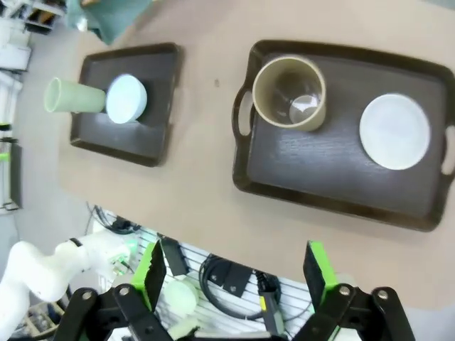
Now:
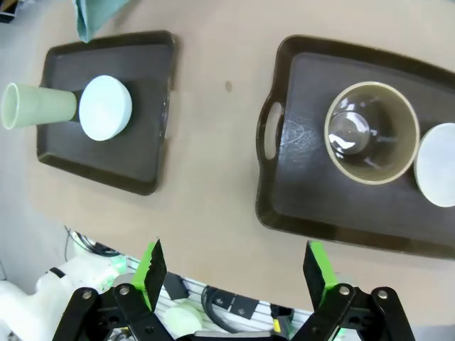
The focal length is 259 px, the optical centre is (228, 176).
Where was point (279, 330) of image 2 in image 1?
[265, 308]
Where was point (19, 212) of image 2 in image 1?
[46, 212]
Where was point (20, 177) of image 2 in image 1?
[50, 179]
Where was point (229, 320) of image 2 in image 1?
[223, 298]
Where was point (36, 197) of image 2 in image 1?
[65, 178]
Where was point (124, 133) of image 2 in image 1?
[139, 120]
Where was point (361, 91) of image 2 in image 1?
[283, 65]
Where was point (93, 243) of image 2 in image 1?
[110, 223]
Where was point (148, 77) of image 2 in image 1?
[160, 78]
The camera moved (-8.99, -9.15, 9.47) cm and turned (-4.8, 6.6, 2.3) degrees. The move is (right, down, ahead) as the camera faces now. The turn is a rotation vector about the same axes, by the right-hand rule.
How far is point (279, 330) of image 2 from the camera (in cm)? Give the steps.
Match in image 1: (265, 308)
Lens distortion: too large to triangulate
Estimated depth ≈ 54.7 cm
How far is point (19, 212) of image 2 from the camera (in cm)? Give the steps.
Match in image 1: (46, 212)
Lens distortion: too large to triangulate
Estimated depth ≈ 214.2 cm
